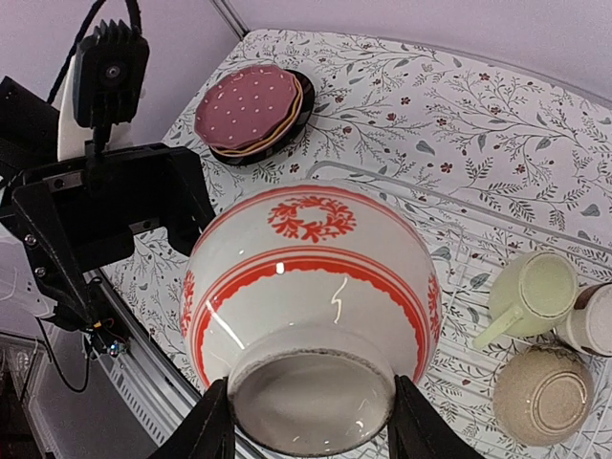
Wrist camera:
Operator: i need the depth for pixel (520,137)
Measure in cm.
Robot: 38.8cm.
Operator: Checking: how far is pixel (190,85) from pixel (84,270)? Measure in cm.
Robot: 72.5cm.
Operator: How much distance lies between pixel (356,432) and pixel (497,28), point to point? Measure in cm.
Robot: 57.5cm.
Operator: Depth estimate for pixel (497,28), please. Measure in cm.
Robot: 39.7cm.
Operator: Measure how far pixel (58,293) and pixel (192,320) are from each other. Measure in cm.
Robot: 9.7cm.
